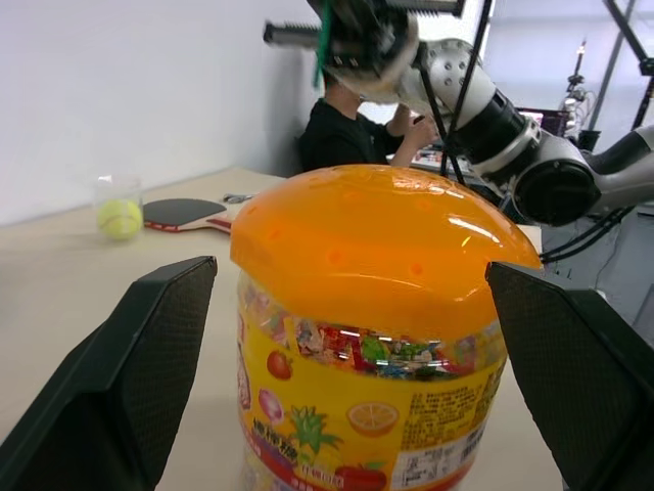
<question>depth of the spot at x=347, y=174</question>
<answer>That's 17.5 cm.</answer>
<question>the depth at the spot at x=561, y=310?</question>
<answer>About 7.3 cm from the camera.</answer>
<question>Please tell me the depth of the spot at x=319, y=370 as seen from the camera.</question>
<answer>It's about 15.4 cm away.</answer>
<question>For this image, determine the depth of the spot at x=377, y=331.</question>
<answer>13.9 cm, roughly.</answer>
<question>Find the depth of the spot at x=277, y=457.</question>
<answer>Depth: 18.6 cm.</answer>
